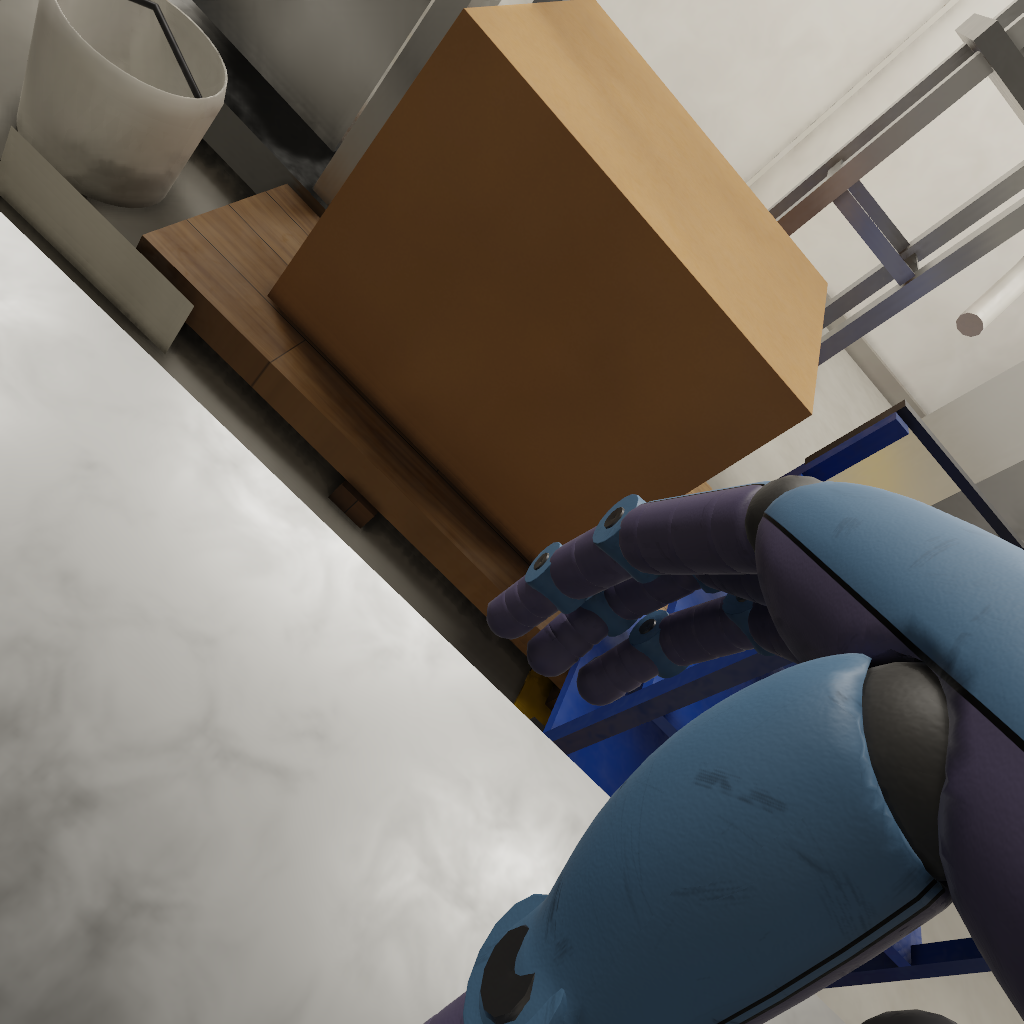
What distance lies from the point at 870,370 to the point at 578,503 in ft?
14.761

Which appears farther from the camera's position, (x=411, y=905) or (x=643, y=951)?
(x=411, y=905)

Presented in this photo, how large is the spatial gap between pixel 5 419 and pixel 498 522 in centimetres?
138.6

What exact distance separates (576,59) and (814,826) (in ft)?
5.558

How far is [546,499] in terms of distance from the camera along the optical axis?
5.596ft

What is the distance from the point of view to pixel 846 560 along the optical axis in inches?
3.95

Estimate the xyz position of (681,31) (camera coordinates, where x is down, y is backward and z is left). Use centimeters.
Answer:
(-296.7, -476.3, -104.7)

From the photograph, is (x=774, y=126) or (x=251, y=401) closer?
(x=251, y=401)

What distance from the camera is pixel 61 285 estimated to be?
1.621 feet

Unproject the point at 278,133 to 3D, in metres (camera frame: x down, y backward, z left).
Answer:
(-0.954, -1.944, 0.589)

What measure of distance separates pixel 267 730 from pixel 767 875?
40.9 centimetres

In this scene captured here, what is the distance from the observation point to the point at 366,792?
46.2 cm

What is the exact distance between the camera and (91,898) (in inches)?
13.77

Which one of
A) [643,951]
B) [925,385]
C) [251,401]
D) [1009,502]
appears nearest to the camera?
[643,951]

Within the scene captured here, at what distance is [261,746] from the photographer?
43.4cm

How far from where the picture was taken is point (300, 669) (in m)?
0.473

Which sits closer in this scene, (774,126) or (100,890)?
(100,890)

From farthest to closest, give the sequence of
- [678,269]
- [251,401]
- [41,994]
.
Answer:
[251,401] → [678,269] → [41,994]

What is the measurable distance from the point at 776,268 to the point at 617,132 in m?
0.510

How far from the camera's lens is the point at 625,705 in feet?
4.519

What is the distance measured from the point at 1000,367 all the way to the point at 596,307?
487.1 cm

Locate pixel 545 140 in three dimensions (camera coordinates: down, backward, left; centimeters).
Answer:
(-62.7, -130.1, -5.6)

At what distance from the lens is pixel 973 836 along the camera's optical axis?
6.8cm
